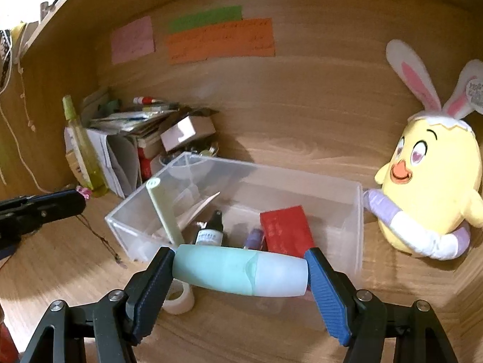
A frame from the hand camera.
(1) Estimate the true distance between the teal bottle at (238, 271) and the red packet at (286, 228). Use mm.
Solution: 162mm
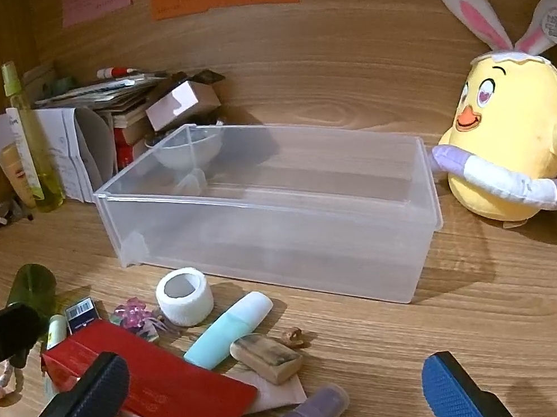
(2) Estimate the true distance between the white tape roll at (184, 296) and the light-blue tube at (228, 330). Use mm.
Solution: 51mm
